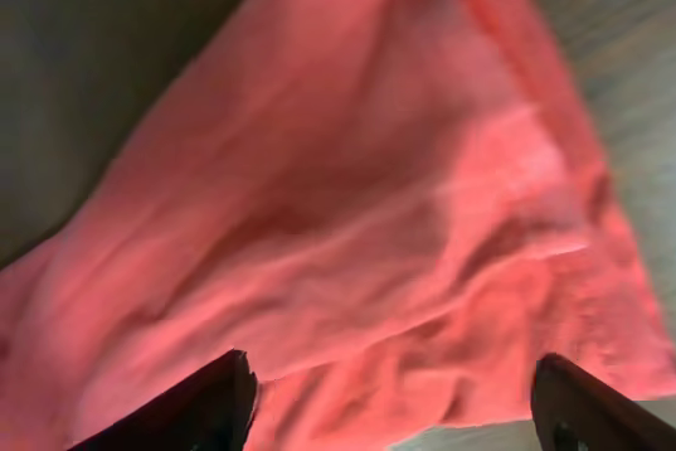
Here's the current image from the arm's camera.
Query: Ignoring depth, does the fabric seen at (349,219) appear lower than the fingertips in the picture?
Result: No.
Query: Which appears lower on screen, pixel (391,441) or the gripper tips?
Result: Pixel (391,441) is lower in the photo.
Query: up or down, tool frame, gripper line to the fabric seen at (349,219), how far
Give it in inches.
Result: 0.1 inches up in the wrist view.
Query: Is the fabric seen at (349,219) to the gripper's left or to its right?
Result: Pretty sure it's left.
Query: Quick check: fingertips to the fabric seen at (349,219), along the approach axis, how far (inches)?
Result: Around 3.2 inches forward.
